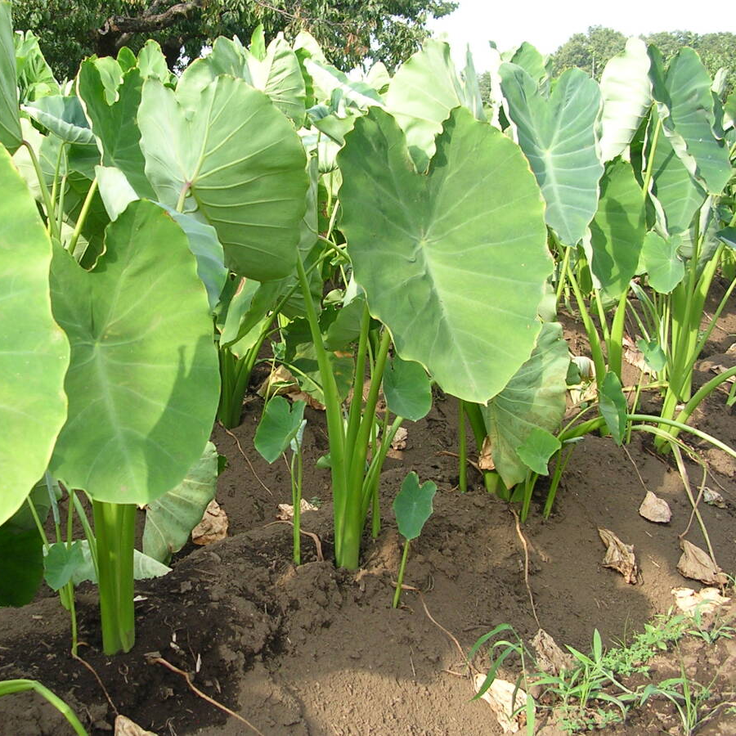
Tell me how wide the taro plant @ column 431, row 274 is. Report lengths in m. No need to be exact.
0.4
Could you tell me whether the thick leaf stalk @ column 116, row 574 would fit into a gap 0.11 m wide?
Yes.
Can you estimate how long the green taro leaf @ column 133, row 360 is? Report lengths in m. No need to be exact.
0.4
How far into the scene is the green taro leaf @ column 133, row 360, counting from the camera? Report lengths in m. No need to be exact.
1.7
